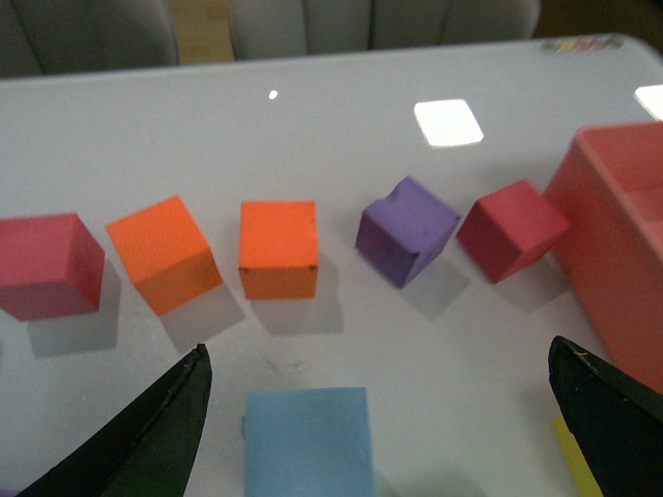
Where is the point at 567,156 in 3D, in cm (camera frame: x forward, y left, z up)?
(36.0, -20.7, 8.6)

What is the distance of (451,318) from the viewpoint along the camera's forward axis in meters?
0.368

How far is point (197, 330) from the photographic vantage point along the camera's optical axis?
341 mm

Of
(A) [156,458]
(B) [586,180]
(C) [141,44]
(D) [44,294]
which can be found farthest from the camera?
(C) [141,44]

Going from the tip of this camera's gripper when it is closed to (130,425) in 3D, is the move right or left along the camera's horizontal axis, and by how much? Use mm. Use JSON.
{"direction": "left", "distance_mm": 44}

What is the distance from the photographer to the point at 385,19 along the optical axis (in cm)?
72.2

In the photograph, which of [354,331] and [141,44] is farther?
[141,44]

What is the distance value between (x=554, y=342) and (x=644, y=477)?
0.105ft

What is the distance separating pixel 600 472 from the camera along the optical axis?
0.084 metres

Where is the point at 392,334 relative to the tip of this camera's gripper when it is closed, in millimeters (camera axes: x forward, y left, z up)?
(253, -43, -48)

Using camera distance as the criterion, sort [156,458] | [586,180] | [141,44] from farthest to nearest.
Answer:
[141,44] → [586,180] → [156,458]

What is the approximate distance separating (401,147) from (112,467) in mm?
454

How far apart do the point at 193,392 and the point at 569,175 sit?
37.8 centimetres

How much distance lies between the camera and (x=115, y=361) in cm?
32.3

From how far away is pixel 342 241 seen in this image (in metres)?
0.398

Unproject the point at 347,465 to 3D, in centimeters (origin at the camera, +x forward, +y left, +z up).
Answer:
(19.0, -0.8, -9.8)

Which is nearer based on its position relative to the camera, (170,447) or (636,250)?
(170,447)

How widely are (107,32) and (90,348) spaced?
49.2cm

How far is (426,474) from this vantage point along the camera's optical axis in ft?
0.980

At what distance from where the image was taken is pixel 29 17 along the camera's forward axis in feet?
1.981

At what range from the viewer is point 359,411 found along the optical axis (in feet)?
0.667

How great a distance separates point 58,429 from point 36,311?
9.1cm

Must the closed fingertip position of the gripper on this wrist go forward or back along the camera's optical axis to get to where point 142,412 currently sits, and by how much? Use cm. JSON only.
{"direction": "back", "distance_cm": 2.6}

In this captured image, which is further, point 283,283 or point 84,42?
point 84,42

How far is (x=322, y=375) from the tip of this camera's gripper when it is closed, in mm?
242

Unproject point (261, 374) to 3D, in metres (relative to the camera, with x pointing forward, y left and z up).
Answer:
(0.328, 0.055, -0.095)

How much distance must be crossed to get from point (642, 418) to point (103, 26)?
73.2 cm
